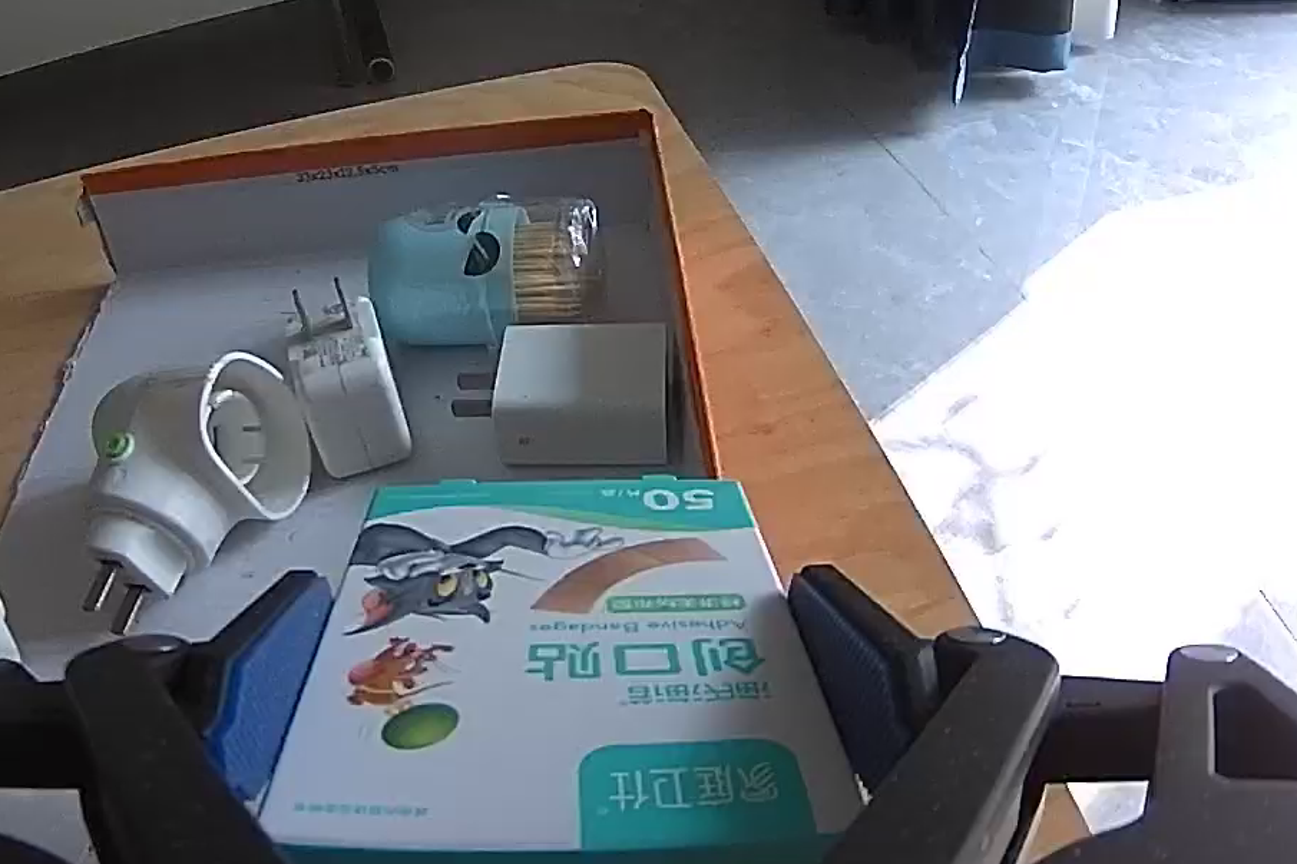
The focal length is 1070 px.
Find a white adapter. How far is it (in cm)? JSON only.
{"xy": [336, 360], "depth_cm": 29.2}
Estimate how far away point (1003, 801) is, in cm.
6.6
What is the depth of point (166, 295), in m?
0.40
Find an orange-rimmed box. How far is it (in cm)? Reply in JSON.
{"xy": [217, 238], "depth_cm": 40.1}
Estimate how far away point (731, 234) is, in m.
0.39
